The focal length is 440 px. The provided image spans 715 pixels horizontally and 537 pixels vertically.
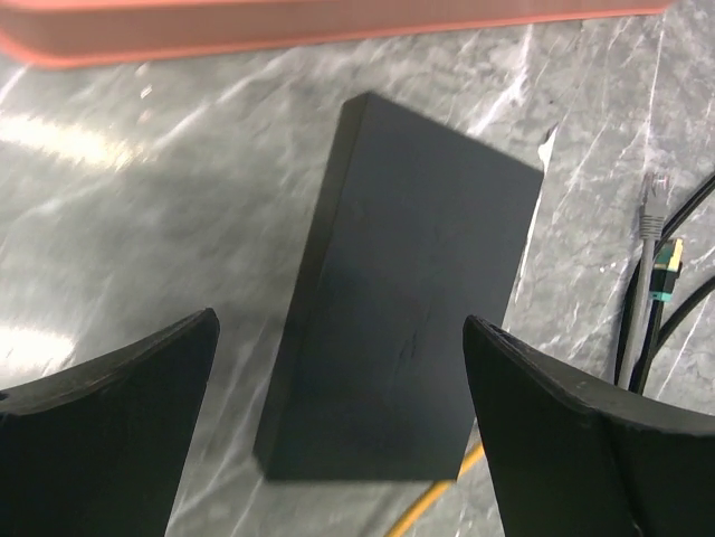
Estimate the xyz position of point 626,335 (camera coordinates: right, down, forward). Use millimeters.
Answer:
(179, 42, 287)

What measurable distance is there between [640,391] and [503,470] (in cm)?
23.7

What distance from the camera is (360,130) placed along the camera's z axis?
0.542 ft

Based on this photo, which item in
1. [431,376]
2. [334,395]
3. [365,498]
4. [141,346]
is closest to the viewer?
[141,346]

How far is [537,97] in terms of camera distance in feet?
0.760

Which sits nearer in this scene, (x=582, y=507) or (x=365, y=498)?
(x=582, y=507)

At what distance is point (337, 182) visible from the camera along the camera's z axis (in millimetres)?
171

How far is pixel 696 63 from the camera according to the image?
0.933 feet

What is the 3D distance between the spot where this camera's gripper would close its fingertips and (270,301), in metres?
0.048

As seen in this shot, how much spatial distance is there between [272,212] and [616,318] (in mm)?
242

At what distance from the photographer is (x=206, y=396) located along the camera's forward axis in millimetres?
181

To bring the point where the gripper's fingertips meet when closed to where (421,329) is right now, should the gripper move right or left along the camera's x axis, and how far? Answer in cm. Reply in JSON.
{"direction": "right", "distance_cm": 3.5}

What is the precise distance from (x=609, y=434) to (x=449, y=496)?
21.6 centimetres

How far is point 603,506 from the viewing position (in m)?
0.066

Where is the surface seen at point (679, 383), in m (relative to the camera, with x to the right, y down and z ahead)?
(0.253, 0.087, 0.337)

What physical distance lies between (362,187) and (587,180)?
162 millimetres

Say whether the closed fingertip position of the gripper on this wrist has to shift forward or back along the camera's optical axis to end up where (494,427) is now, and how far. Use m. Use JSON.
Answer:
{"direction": "back", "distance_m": 0.035}

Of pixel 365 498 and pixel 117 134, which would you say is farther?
pixel 365 498

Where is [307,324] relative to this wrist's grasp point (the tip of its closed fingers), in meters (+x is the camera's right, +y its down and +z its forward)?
(-0.013, 0.003, 0.020)

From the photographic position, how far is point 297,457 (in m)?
0.176

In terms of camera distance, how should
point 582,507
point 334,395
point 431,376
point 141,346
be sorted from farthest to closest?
1. point 431,376
2. point 334,395
3. point 141,346
4. point 582,507

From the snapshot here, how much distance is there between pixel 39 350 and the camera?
0.502 ft

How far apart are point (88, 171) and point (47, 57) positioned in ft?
0.119

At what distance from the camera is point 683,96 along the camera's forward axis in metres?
0.284

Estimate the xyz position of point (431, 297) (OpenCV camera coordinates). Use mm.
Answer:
(33, 11, 191)

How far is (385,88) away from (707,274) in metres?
0.301

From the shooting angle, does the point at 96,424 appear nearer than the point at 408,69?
Yes
